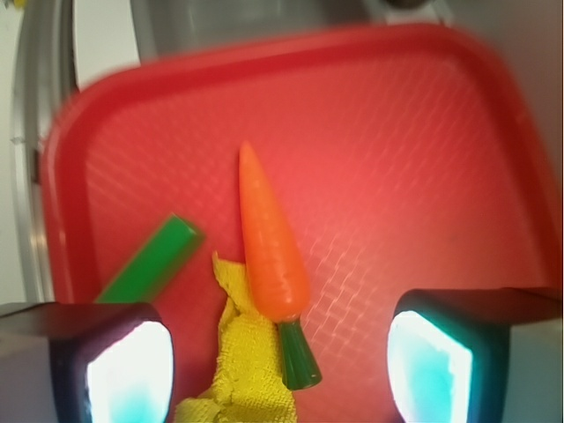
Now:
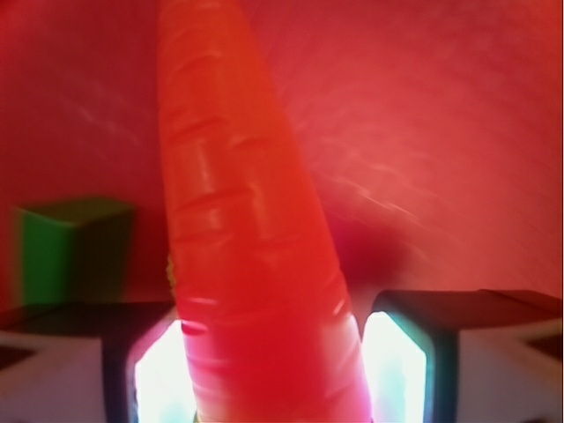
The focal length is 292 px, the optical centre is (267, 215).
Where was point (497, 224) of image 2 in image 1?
[411, 258]
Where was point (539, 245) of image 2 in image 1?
[443, 275]
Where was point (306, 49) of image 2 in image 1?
[301, 150]
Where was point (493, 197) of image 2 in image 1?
[407, 241]
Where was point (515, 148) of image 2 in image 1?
[421, 213]
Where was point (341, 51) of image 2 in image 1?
[320, 153]
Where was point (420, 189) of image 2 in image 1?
[362, 231]
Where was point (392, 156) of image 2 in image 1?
[345, 211]
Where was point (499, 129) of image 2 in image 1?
[409, 201]
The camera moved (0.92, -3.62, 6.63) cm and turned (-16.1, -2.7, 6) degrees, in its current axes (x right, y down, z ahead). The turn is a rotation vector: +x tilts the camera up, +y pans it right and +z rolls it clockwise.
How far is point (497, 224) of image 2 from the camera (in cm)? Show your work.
In image 1: (411, 258)
Lens distortion: too large to triangulate
Estimated depth ≈ 10.5 cm
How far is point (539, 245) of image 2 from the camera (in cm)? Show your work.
In image 1: (443, 275)
Lens distortion: too large to triangulate
Estimated depth ≈ 10.7 cm
